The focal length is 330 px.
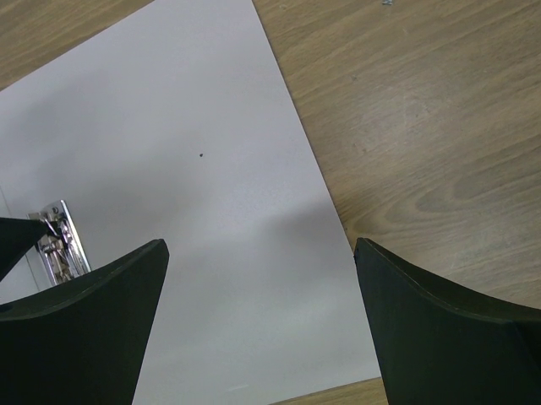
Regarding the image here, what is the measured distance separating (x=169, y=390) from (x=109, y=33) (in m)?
0.281

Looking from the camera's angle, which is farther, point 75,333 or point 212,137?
point 212,137

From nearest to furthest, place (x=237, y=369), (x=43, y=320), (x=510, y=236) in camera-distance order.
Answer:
1. (x=43, y=320)
2. (x=510, y=236)
3. (x=237, y=369)

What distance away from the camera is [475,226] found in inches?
8.12

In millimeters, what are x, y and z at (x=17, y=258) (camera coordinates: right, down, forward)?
(-186, 40, 238)

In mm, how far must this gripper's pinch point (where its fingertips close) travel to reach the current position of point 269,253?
87

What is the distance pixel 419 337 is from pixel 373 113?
0.162 metres

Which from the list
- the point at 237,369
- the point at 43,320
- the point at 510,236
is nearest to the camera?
the point at 43,320

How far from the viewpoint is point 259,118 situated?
230mm

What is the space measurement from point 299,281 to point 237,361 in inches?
3.12

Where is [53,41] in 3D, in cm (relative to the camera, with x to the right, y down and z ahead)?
(-17.4, -13.0, 26.1)

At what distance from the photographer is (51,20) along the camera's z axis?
260mm

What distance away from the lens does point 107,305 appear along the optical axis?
3.81 inches

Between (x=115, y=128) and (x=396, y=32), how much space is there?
0.693 feet

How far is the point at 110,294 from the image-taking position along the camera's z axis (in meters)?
0.098

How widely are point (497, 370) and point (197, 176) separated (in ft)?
0.700

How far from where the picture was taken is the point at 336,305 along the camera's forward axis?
0.228m

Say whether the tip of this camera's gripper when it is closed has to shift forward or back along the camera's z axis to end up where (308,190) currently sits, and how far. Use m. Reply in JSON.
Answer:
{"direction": "forward", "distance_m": 0.077}

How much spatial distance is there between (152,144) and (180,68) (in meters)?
0.059

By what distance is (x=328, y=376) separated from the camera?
232mm

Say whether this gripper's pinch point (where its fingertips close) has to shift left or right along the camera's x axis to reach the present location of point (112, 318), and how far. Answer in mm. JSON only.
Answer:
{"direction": "left", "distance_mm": 42}

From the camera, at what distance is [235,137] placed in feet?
0.769

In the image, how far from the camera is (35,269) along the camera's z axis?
279 mm

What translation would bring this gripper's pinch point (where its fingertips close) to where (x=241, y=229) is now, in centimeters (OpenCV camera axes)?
(-1.6, -0.1, 8.9)

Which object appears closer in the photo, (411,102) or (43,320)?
(43,320)

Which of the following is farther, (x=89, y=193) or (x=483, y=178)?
(x=89, y=193)

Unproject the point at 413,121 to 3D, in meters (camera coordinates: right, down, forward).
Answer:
(0.090, -0.053, 0.210)
